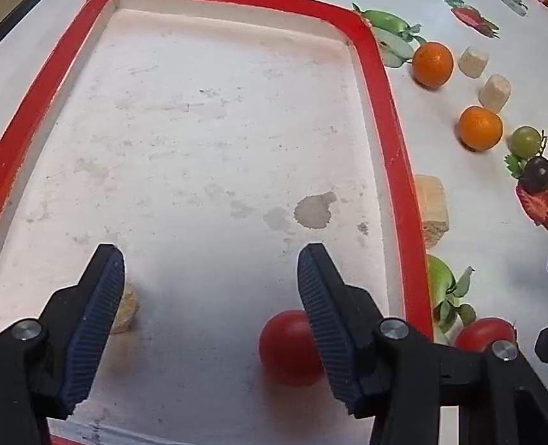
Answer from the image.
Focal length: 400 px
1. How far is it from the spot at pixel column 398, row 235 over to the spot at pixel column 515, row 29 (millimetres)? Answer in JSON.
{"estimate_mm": 432}
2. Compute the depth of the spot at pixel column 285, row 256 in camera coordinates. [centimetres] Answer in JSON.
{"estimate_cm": 19.6}
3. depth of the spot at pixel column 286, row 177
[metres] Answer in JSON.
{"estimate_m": 0.218}
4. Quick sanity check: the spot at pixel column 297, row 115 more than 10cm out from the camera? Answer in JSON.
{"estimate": true}
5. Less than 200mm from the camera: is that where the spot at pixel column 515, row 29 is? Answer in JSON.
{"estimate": false}
